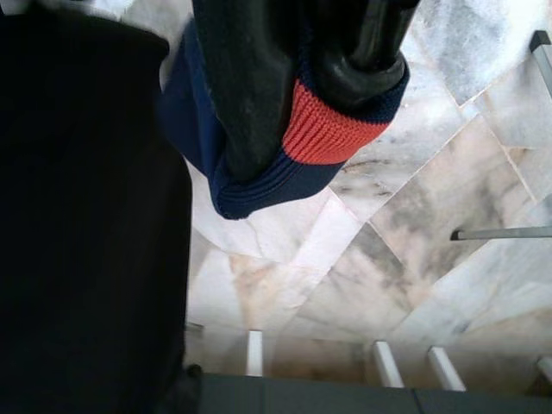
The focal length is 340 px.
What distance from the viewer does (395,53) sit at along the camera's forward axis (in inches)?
2.44

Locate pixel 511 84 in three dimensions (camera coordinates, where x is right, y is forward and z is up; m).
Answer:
(0.487, 0.716, 0.262)

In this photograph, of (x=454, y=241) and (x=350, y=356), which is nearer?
(x=454, y=241)

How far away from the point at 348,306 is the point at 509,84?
677mm

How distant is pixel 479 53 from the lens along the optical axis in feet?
2.228

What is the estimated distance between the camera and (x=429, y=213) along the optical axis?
86.8cm

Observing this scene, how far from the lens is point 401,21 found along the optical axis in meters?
0.061

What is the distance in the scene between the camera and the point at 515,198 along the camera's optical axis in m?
0.860

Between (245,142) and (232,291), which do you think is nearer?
(245,142)

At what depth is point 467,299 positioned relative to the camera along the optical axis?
1025 mm

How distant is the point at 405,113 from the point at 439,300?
591mm

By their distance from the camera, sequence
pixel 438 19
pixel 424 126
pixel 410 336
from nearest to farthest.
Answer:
pixel 438 19
pixel 424 126
pixel 410 336

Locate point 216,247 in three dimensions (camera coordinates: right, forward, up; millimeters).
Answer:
(-151, 885, -91)

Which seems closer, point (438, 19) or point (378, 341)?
point (438, 19)

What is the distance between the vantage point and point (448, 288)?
3.279 ft

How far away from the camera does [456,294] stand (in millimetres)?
1013

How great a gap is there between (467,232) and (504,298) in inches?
13.49

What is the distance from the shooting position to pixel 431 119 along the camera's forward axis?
74.4cm

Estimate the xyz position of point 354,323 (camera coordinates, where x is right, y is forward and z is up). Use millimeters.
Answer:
(240, 1056, -343)

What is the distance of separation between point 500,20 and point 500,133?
234 millimetres

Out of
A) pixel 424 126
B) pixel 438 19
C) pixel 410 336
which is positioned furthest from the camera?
pixel 410 336

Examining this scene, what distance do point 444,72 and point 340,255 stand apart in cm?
48.6

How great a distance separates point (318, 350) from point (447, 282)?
0.447m
